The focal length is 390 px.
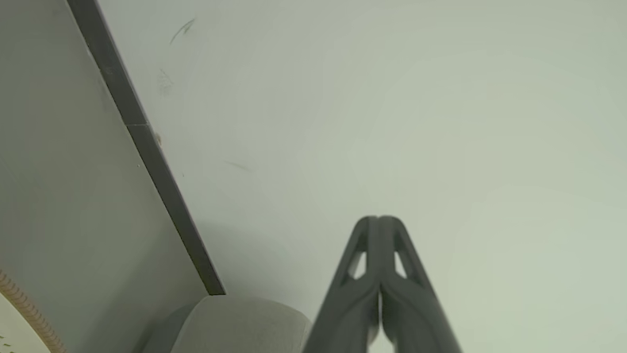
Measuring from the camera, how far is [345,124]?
0.74m

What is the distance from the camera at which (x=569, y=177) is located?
674mm

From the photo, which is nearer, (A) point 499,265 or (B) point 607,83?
(B) point 607,83

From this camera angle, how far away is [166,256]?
0.98m

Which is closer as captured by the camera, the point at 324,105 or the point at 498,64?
the point at 498,64

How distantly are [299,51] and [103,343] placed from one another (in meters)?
0.65

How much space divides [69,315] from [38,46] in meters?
0.44

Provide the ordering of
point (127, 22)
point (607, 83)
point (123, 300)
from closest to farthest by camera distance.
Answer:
point (607, 83) → point (127, 22) → point (123, 300)

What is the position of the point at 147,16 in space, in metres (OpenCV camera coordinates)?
(-0.274, -0.267, 0.716)

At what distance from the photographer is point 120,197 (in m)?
0.85

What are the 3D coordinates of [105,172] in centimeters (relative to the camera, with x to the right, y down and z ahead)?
(-39.1, -0.6, 81.1)

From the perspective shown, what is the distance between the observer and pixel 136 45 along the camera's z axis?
2.439ft

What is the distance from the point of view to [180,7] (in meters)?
0.70

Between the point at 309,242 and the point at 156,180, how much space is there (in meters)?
0.35

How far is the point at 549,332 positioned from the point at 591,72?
0.68m

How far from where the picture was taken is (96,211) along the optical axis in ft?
2.58

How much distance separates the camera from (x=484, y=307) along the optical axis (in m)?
0.89

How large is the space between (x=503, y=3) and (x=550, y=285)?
643 mm

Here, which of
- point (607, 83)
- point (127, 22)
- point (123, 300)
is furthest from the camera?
point (123, 300)

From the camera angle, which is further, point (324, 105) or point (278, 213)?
point (278, 213)

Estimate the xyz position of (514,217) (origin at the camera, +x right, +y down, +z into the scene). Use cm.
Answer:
(42.9, 8.7, 76.3)

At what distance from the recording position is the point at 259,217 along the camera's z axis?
0.88 metres

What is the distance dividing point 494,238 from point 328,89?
476mm
